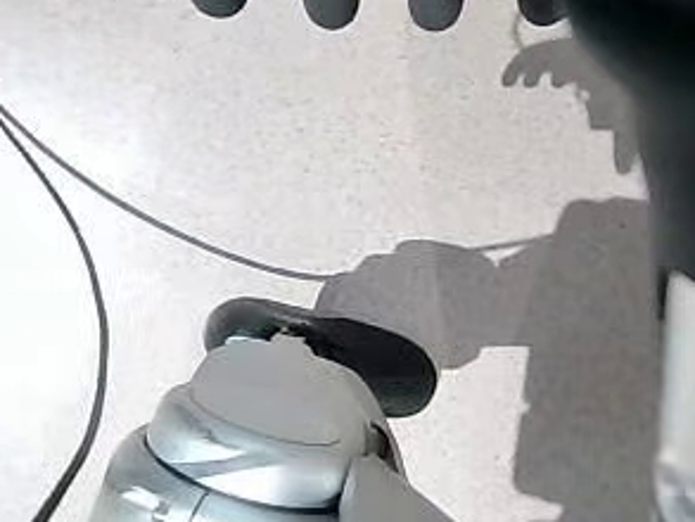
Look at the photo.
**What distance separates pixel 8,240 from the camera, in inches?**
21.3 inches

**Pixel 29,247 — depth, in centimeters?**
54.4 centimeters

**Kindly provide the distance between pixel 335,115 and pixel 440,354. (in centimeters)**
21.6 centimeters

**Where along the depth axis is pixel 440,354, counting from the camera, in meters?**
0.606 meters

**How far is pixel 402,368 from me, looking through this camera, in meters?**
0.585 meters

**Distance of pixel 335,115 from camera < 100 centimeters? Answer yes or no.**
yes

